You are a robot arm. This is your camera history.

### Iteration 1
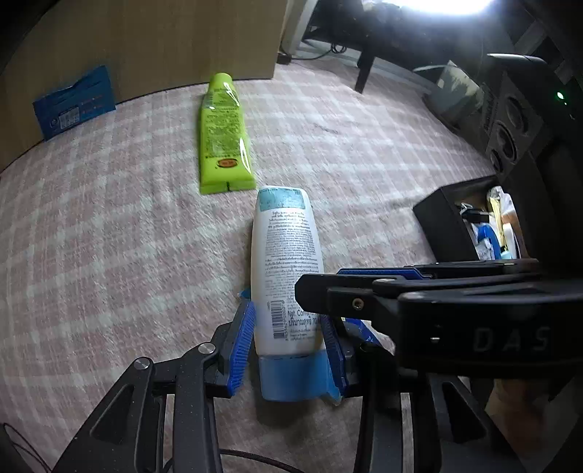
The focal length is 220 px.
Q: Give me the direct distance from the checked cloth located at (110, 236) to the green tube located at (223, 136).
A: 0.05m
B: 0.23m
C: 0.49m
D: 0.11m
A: D: 0.11m
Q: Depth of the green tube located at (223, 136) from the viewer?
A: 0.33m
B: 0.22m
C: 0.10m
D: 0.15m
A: D: 0.15m
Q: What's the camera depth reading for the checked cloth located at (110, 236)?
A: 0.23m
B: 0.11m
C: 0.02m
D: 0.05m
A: B: 0.11m
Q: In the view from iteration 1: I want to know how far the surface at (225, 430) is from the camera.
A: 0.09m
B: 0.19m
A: A: 0.09m

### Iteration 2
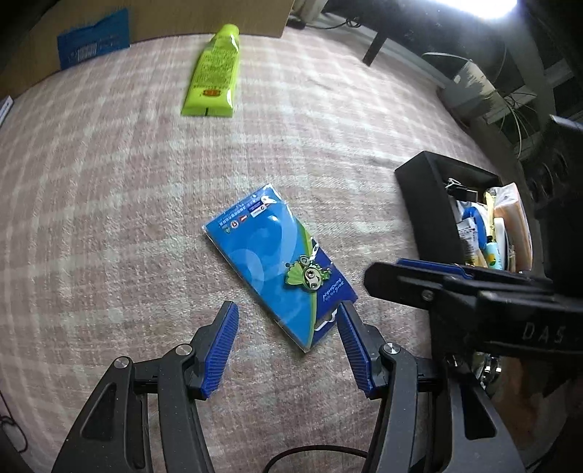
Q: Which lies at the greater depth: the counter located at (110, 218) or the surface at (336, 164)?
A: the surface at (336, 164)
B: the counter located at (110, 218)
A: A: the surface at (336, 164)

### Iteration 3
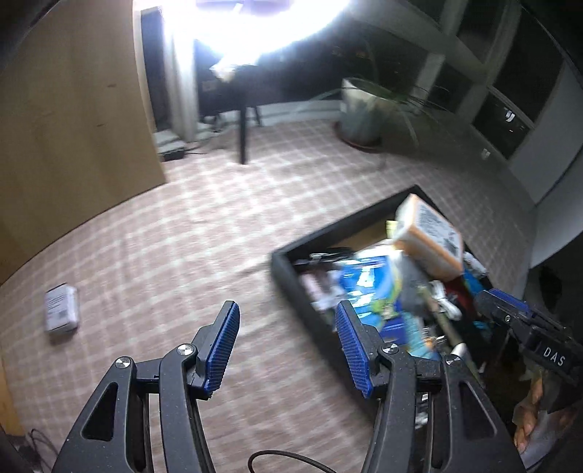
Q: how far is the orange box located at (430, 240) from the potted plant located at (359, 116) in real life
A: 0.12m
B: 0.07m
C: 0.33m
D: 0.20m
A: C: 0.33m
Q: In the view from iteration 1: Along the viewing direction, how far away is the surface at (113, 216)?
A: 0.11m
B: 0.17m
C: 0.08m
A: A: 0.11m
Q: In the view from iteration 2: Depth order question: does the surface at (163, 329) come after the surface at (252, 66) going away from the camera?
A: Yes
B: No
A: B: No
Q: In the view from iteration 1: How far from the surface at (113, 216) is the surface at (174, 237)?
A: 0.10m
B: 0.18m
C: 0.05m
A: C: 0.05m
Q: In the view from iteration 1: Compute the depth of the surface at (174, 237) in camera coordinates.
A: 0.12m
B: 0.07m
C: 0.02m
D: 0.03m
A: A: 0.12m
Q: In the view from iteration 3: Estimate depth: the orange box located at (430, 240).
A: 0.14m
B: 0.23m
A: B: 0.23m
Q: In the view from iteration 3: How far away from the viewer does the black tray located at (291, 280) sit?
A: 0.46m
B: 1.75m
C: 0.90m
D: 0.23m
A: D: 0.23m
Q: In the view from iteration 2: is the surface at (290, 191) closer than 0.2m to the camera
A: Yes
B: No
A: A: Yes
